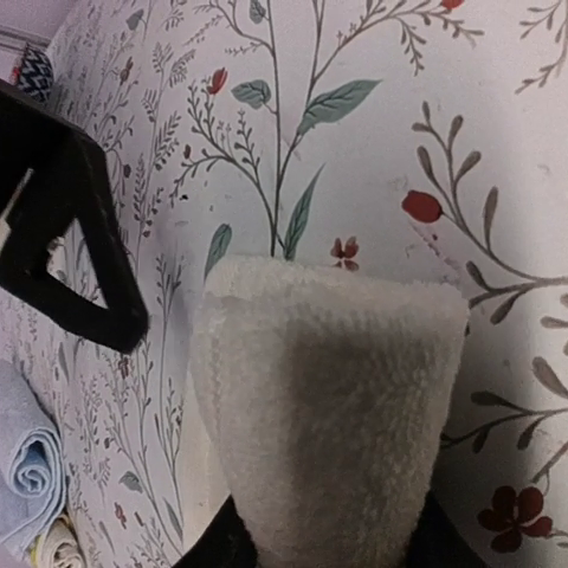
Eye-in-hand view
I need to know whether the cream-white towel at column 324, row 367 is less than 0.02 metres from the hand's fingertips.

No.

